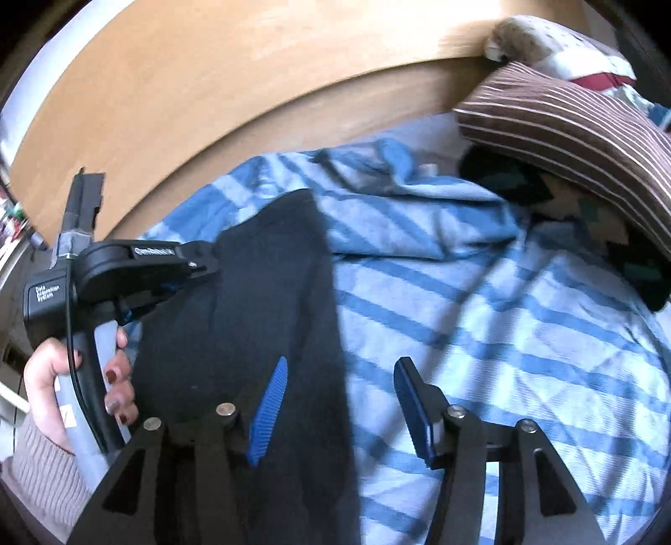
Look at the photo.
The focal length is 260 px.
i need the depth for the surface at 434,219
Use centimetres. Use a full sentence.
The surface at 434,219 has a depth from the camera of 20.1 centimetres.
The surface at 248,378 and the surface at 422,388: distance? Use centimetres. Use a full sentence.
The straight-line distance between the surface at 248,378 and the surface at 422,388 is 14.3 centimetres.
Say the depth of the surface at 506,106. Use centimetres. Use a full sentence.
The z-distance from the camera to the surface at 506,106 is 13.3 centimetres.
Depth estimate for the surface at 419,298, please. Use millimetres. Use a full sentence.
The surface at 419,298 lies at roughly 187 millimetres from the camera.
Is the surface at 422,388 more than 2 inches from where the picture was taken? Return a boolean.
true
